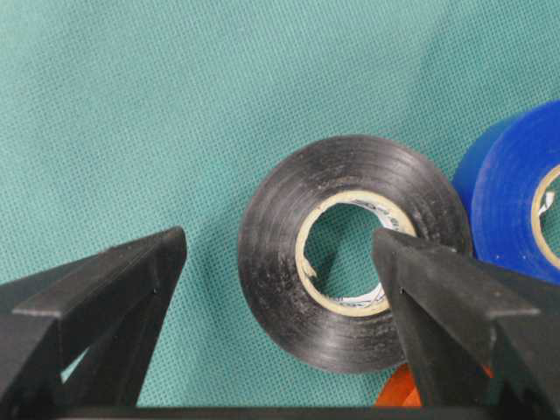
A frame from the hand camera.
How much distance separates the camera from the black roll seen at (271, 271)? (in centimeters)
Around 14.9 cm
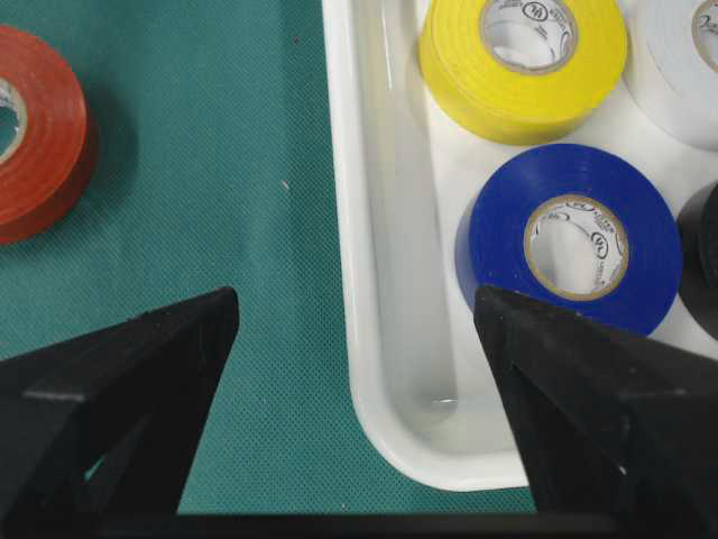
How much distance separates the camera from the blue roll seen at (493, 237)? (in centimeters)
Around 24.4 cm
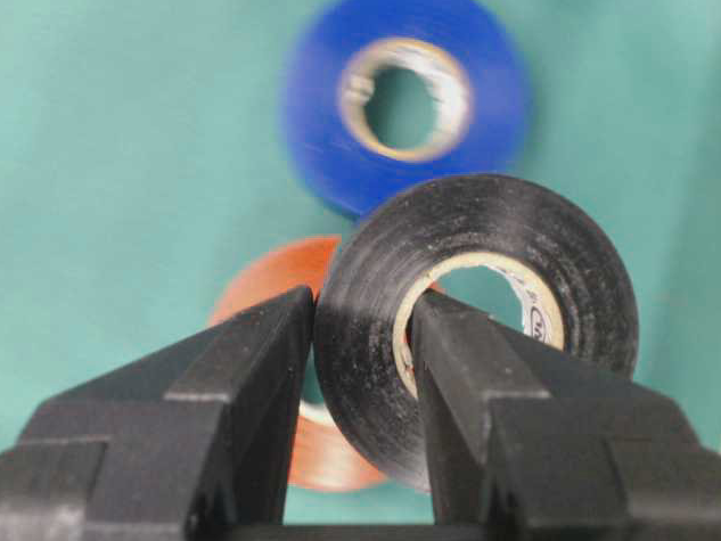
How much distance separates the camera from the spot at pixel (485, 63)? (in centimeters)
Around 22.3 cm
